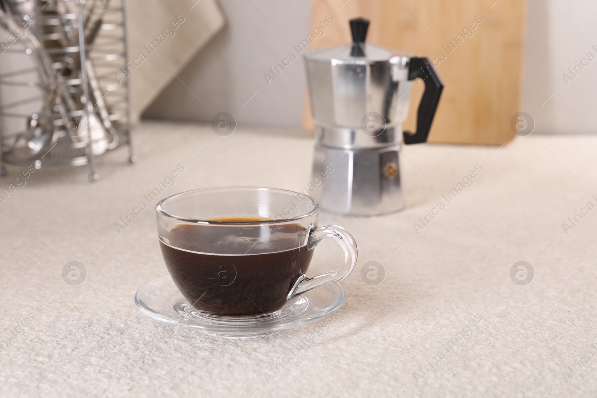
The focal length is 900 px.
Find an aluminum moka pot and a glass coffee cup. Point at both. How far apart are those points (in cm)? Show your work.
Aluminum moka pot: at (365, 122), depth ≈ 82.4 cm
Glass coffee cup: at (245, 247), depth ≈ 51.4 cm
Offset in the image plane ≈ 13.5 cm
Depth offset = 82.4 - 51.4 = 31.0 cm
Total distance = sqrt(offset in the image plane^2 + depth offset^2) = sqrt(13.5^2 + 31.0^2) = 33.8 cm
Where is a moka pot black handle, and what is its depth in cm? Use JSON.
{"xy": [426, 99], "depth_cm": 82.5}
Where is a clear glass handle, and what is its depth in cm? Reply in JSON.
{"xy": [332, 274], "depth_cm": 54.7}
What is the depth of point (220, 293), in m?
0.52
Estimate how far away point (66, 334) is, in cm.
55.7
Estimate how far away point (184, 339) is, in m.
0.55
